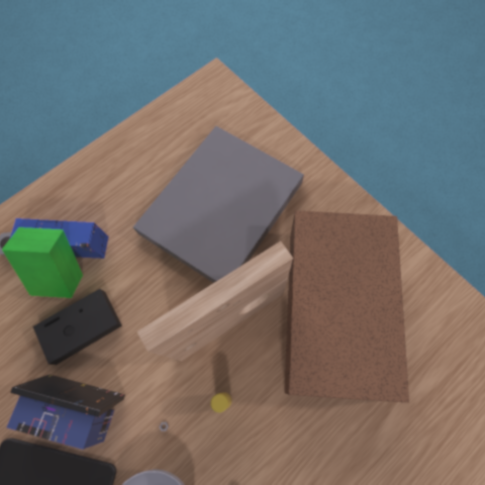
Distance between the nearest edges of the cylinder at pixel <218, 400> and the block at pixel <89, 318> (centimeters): 16 cm
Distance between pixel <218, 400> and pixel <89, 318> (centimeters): 21 cm
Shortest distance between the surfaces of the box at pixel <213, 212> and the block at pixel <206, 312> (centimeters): 2 cm
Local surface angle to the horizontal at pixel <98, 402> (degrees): 77 degrees
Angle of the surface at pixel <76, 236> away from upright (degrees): 90 degrees
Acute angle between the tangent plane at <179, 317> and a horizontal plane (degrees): 0 degrees
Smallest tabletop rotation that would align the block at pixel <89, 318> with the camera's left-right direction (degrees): 31 degrees
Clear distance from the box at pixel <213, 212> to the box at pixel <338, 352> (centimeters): 3 cm
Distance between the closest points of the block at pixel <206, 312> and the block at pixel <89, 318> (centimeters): 8 cm
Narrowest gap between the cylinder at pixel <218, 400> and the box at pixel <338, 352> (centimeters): 7 cm
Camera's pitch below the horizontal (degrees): 70 degrees
